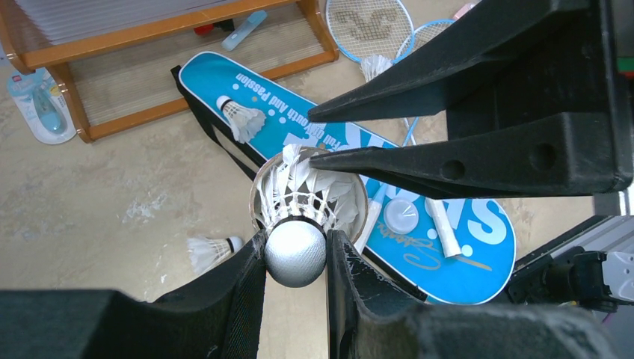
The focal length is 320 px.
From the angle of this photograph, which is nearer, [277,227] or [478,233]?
[277,227]

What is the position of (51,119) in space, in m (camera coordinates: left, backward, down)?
(0.459, -0.538, -0.107)

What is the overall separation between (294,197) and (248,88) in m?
0.477

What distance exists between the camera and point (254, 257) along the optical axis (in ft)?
0.369

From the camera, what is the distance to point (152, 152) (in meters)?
0.564

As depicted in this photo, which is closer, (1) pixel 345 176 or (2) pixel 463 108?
(2) pixel 463 108

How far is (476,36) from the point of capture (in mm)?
113

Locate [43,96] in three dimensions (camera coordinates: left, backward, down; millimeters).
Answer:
(481, -550, -148)

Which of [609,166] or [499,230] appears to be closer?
[609,166]

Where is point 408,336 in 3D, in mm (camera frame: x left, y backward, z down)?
(-12, -43, 21)

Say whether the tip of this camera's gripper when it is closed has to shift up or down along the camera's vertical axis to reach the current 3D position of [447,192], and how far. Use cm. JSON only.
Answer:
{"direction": "up", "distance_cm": 2.0}

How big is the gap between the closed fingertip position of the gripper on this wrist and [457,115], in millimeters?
98

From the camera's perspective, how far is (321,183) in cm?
16.9

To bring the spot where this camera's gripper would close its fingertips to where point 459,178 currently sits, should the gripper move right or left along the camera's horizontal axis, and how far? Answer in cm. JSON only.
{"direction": "right", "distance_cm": 6.0}

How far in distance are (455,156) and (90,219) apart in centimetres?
58.4

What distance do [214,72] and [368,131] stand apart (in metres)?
0.305

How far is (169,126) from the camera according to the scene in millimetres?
583

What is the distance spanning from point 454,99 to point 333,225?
8.5cm

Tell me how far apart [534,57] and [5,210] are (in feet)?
2.283

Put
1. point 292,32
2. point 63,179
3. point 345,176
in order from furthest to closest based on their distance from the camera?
point 292,32, point 63,179, point 345,176

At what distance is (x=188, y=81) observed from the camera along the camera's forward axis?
55.5 cm

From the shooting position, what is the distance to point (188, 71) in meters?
0.561

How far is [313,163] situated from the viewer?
17.4 cm

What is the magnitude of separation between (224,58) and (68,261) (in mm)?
421

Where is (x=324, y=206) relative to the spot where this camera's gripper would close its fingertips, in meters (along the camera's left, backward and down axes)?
(-0.009, -0.010, -0.013)

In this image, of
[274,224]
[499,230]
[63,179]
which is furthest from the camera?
[499,230]

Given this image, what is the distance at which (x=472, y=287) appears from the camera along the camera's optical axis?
56.7 centimetres
